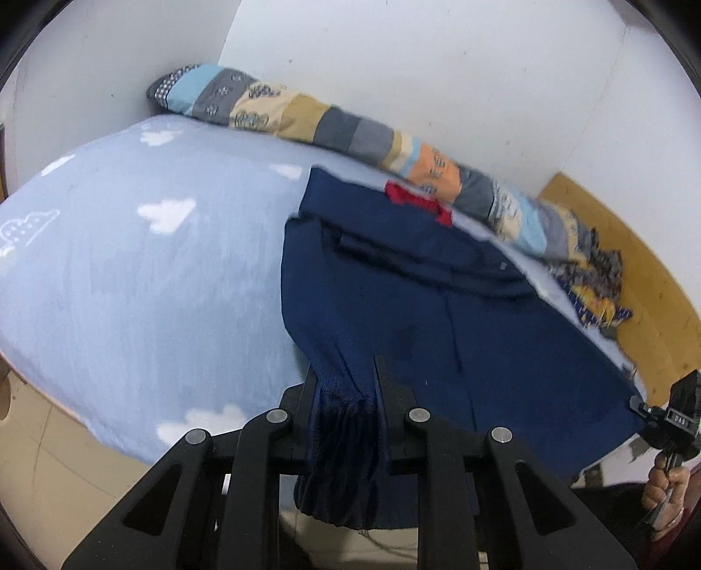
Query: How far does pixel (512, 303) sit from the patchwork quilt roll at pixel (333, 123)?
Result: My estimate is 67.9 cm.
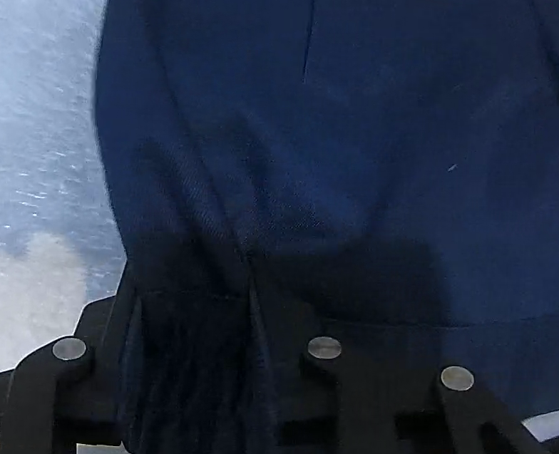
Query: How far does pixel (314, 296) sit from the large navy blue garment at pixel (402, 100)?
Result: My estimate is 8.8 cm.
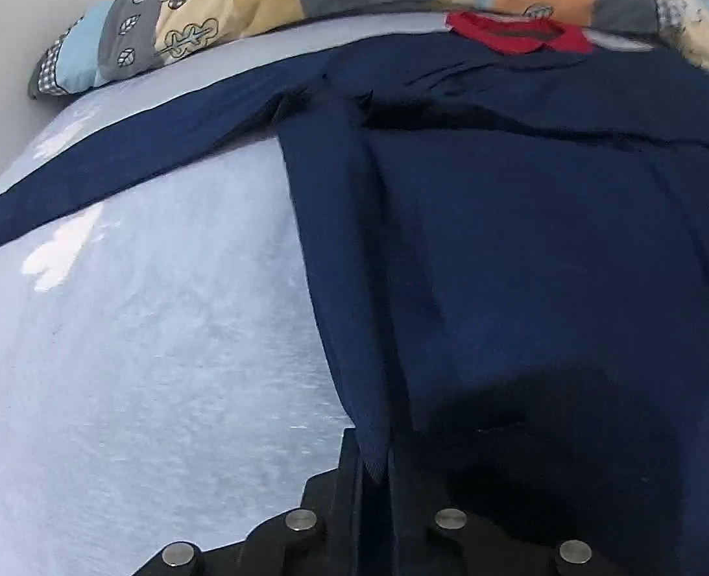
Query: How far does the large navy jacket at pixel (574, 240) sit from the bed sheet at pixel (120, 389)?
Result: My estimate is 22.7 cm.
